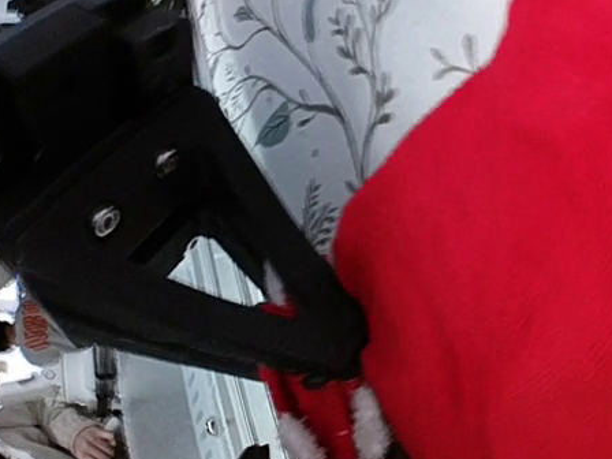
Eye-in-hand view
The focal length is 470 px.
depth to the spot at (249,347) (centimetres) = 9.2
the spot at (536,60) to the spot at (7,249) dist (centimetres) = 10.9
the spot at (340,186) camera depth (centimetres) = 13.0
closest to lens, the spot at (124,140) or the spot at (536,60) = spot at (536,60)
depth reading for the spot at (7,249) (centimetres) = 8.4
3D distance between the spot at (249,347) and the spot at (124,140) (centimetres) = 5.5
